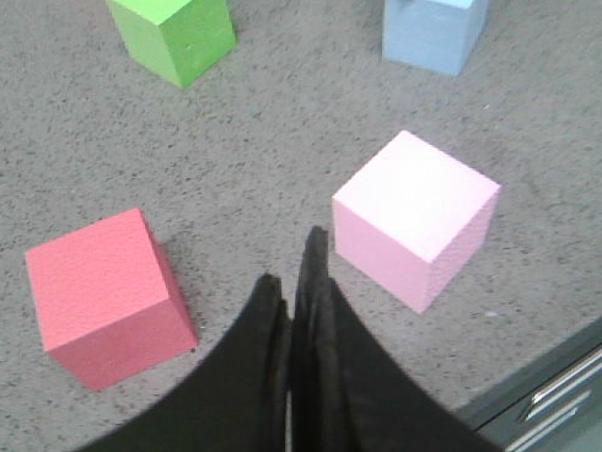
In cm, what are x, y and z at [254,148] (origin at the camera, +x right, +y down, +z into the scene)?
(-3.2, -5.4, 41.3)

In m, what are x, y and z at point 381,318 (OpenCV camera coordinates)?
(0.044, 0.051, 0.338)

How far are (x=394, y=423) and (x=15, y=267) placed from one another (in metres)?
0.360

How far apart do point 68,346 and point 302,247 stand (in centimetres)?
14.2

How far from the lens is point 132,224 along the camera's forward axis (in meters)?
0.313

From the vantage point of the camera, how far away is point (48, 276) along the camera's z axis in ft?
0.990

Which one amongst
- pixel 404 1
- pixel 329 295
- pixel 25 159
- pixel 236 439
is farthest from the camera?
pixel 25 159

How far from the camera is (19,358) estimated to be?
1.138 ft

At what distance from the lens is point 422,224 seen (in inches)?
11.74

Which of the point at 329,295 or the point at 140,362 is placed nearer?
the point at 329,295

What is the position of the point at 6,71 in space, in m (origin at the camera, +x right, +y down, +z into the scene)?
(-0.236, -0.124, 0.480)

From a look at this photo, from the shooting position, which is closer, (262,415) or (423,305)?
(262,415)

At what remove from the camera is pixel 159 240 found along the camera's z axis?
0.379 metres

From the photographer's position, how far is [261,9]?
1.612 ft

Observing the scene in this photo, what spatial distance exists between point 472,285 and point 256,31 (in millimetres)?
268

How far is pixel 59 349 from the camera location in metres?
0.284

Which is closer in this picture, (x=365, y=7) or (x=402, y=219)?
(x=402, y=219)

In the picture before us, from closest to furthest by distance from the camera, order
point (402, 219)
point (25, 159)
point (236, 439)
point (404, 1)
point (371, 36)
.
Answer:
point (236, 439)
point (402, 219)
point (404, 1)
point (25, 159)
point (371, 36)

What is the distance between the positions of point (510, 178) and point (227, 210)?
0.180m

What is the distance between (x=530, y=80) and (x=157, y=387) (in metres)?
0.317

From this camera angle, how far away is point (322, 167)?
39.7 centimetres

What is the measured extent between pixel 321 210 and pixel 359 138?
0.064m

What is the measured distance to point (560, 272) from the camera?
0.342 m
